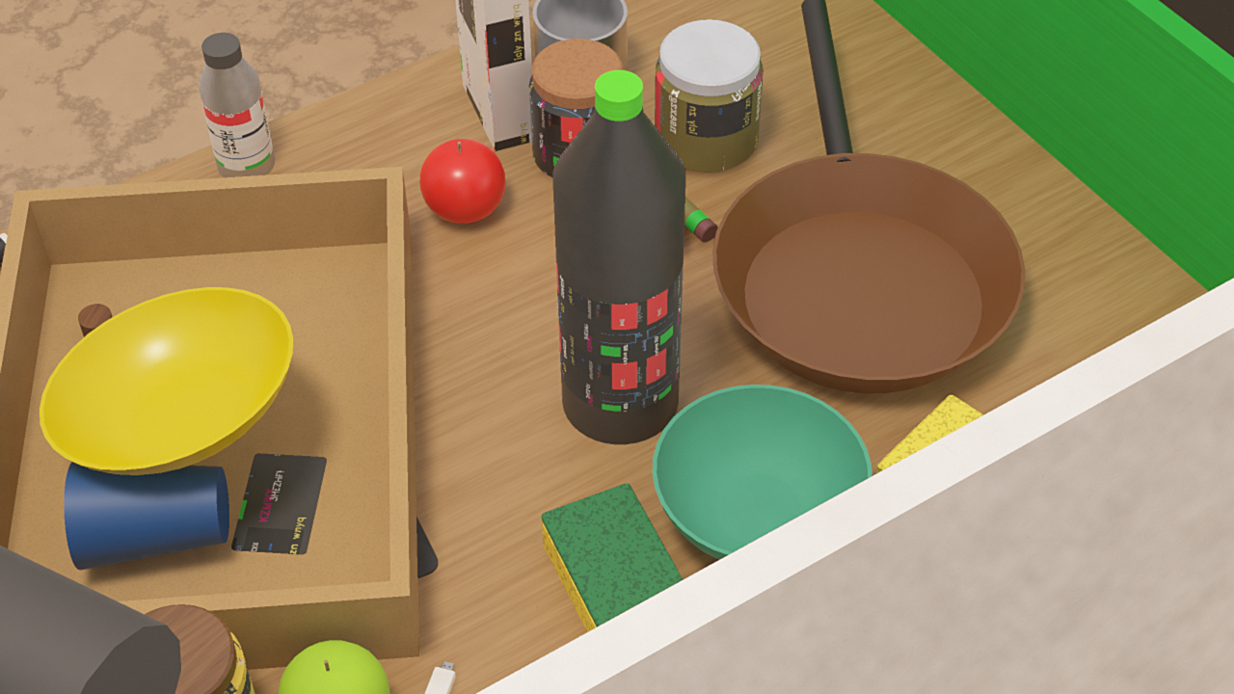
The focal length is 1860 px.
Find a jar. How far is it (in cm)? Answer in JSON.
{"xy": [709, 94], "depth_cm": 149.1}
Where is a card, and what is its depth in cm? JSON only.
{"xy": [280, 504], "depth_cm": 133.3}
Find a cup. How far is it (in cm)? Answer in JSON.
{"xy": [143, 513], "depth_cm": 125.2}
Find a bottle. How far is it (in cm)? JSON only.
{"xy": [234, 110], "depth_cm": 149.2}
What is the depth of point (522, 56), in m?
1.509
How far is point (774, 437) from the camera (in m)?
1.353
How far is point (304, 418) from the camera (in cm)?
138.5
